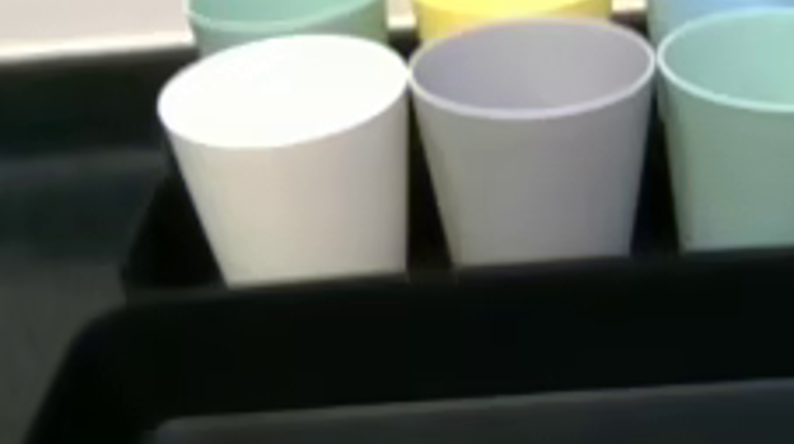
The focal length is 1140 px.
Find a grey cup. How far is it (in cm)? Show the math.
Pixel: (512, 120)
Edge pixels: (429, 146), (645, 132)
Apparent span = sqrt((645 - 429)**2 + (146 - 132)**2) = 216 px
Physical span ~ 6.4 cm
Distance = focal length * physical span / apparent span = 1140 * 6.4 / 216 = 33.8 cm
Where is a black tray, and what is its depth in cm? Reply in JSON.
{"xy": [715, 414], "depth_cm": 33.6}
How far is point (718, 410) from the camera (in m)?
0.337
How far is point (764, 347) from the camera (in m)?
0.337
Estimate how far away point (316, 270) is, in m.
0.344
